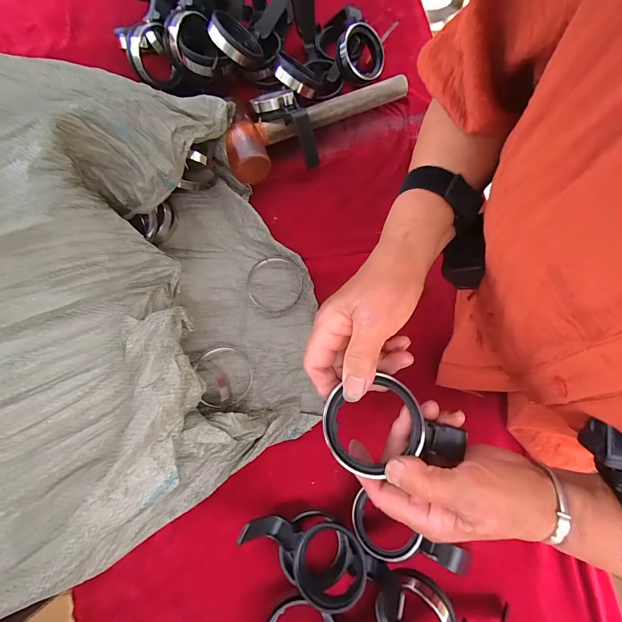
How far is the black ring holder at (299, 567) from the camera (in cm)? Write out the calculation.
Edge pixels: (256, 518), (356, 604)
Real span ≈ 13.3 cm
Apparent span = sqrt((356 - 256)^2 + (604 - 518)^2) = 132 px
Focal length ≈ 340 px
Distance = focal length * real span / apparent span = 340 * 13.3 / 132 = 34.3 cm
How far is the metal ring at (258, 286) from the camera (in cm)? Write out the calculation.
Edge pixels: (277, 255), (277, 315)
Real span ≈ 7.8 cm
Apparent span = 315 - 255 = 60 px
Distance = focal length * real span / apparent span = 340 * 7.8 / 60 = 44.2 cm
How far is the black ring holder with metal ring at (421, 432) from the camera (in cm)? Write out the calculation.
Edge pixels: (322, 431), (465, 431)
Real span ≈ 10.3 cm
Apparent span = 465 - 322 = 143 px
Distance = focal length * real span / apparent span = 340 * 10.3 / 143 = 24.5 cm
